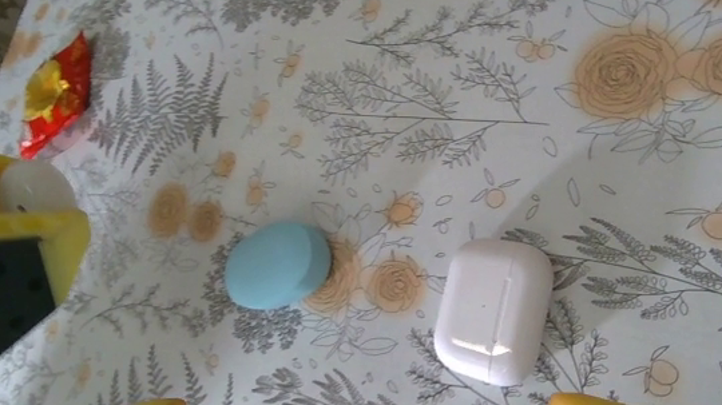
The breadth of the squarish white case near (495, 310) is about 4 cm.
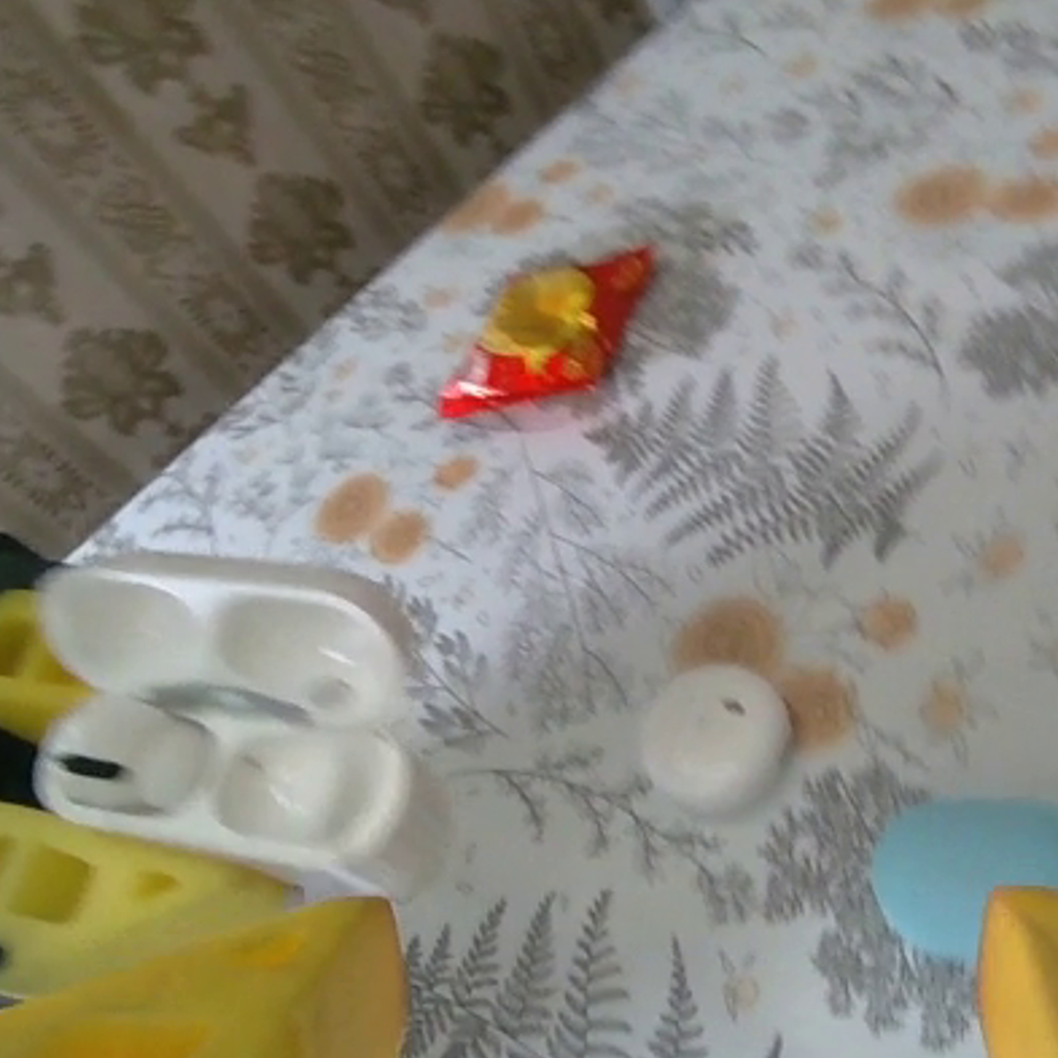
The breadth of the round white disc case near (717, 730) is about 5 cm.
